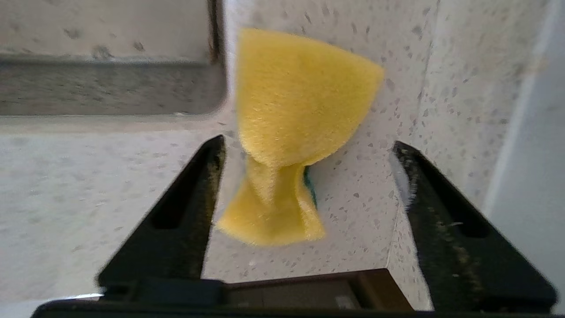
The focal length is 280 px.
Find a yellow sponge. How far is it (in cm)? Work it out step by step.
Location: (291, 133)
Opposite edges: (289, 243), (313, 39)
Apparent size = sqrt((313 - 289)^2 + (243 - 39)^2) = 205 px
True size: about 10.6 cm
Distance from the camera = focal length * true size / apparent size = 280 * 10.6 / 205 = 14.5 cm
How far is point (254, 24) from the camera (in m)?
0.130
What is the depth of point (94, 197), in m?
0.159
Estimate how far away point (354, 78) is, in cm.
13.8
